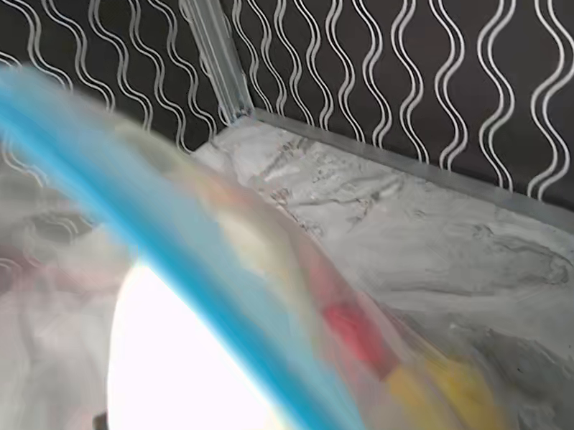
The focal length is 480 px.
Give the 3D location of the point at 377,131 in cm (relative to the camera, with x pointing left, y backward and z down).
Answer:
(-9.5, -54.6, -8.9)

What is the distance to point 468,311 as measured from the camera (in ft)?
1.188

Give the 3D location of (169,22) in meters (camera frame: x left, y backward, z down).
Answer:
(0.161, -0.610, -0.244)

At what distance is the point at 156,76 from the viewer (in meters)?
0.623

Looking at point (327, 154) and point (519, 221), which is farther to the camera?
point (327, 154)

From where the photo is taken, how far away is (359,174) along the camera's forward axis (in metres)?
0.496

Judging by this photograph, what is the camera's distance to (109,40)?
0.563m

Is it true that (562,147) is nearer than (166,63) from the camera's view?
Yes

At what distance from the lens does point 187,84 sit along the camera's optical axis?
660 millimetres

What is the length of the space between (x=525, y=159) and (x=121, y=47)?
0.461 metres

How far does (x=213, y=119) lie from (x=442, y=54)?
14.47 inches

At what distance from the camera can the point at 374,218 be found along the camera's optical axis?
0.448m

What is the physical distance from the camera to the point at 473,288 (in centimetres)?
37.4

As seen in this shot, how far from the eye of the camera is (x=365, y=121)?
0.552 metres

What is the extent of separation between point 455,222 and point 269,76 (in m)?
0.324

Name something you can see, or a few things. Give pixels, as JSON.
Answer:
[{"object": "light white vegetable", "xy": [186, 395]}]

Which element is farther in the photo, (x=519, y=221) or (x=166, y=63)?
(x=166, y=63)

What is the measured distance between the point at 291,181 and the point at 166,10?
0.287 m
